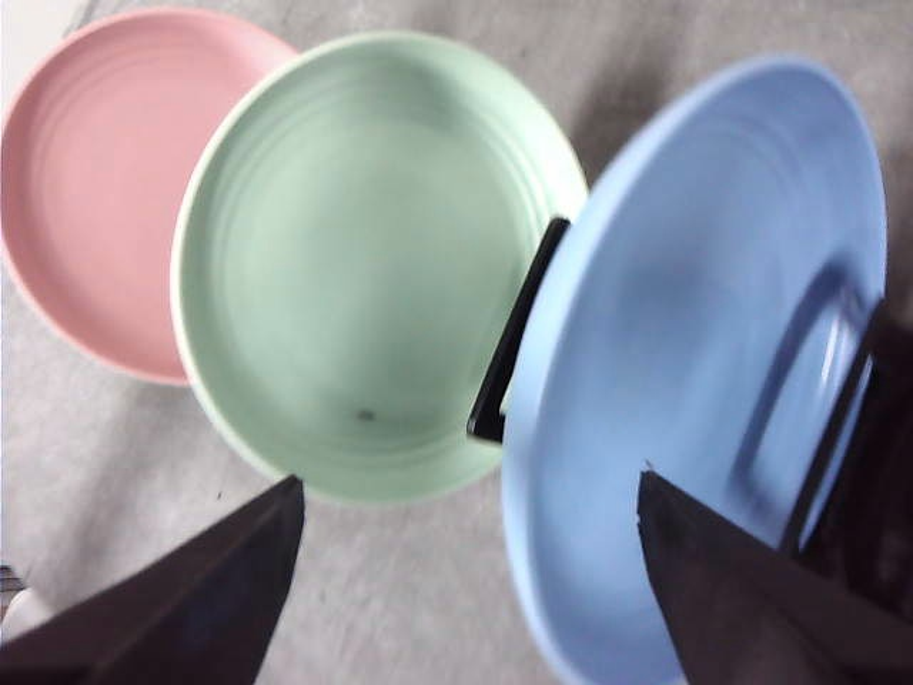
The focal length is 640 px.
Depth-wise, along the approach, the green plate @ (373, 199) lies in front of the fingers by 18.3 cm.
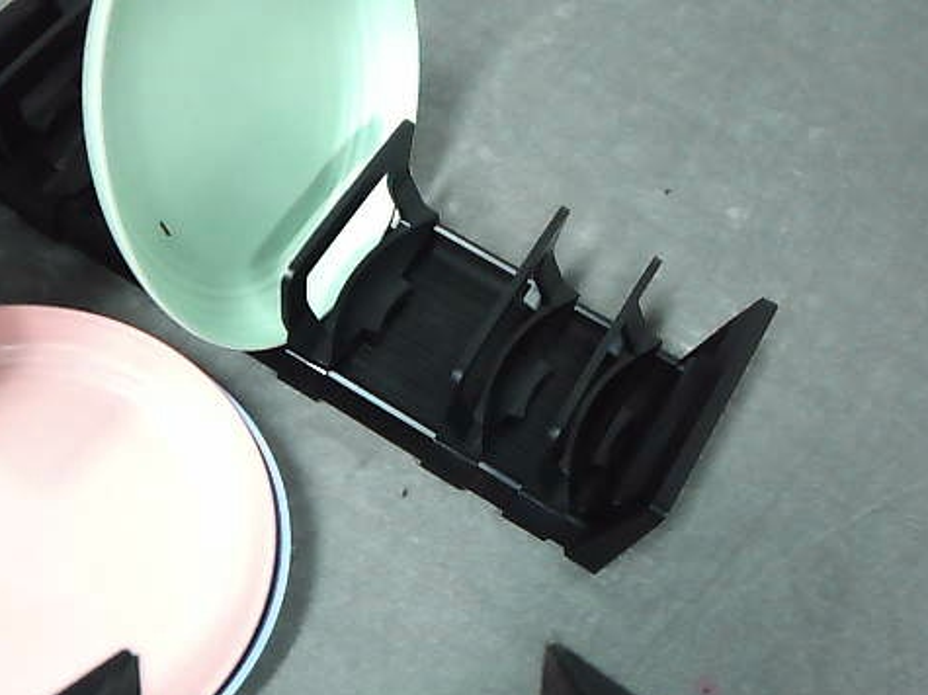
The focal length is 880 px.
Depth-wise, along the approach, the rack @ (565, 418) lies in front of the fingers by 22.5 cm.
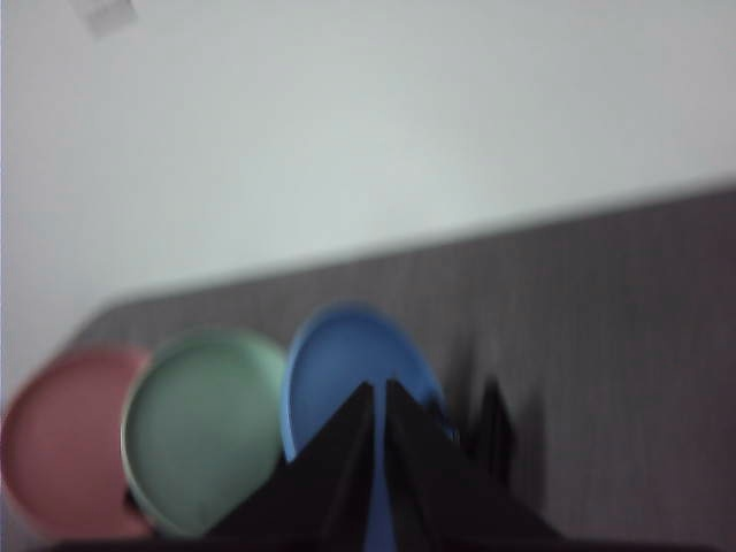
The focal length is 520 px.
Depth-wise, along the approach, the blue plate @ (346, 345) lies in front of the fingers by 26.6 cm.
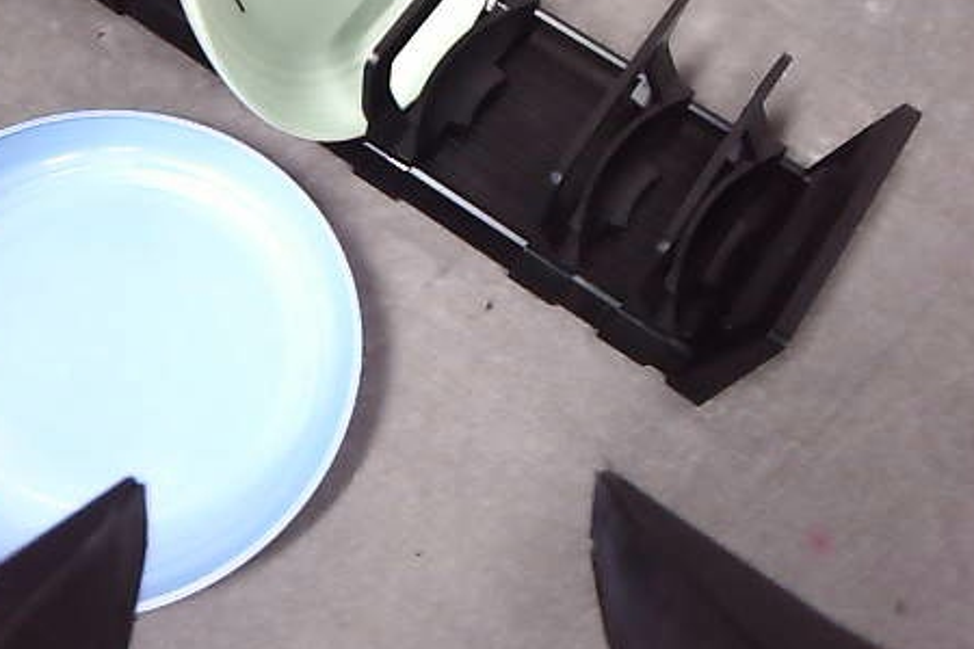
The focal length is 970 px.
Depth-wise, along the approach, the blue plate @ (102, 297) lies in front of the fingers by 26.2 cm.
